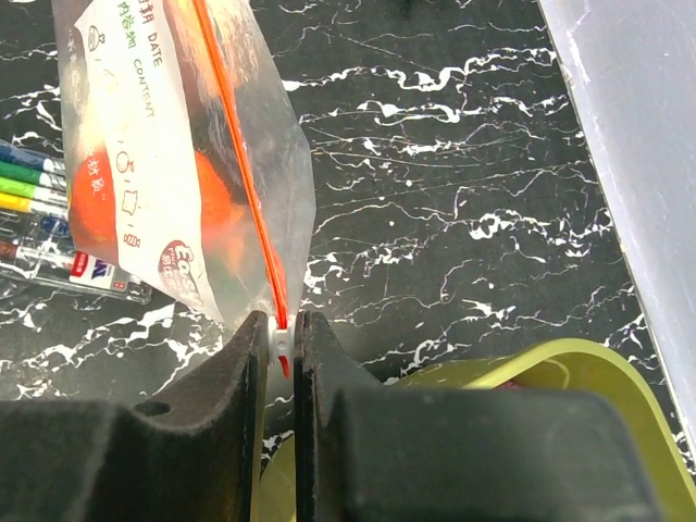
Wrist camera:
the spot at pixel column 102, row 160 z distance from camera: 192 mm
measured distance the spot at pixel column 102, row 160 to the spot at pixel column 160, row 323: 210 mm
deeper of the spot at pixel column 569, row 161 and the spot at pixel column 337, row 210: the spot at pixel column 569, row 161
the spot at pixel column 436, row 176 depth value: 500 mm
viewer distance to the spot at pixel column 160, row 323: 373 mm
nearer to lens (the spot at pixel column 336, row 264 / the spot at pixel column 488, row 193): the spot at pixel column 336, row 264
Euclidean distance the spot at pixel column 569, row 161 to the spot at pixel column 336, row 264: 324 mm
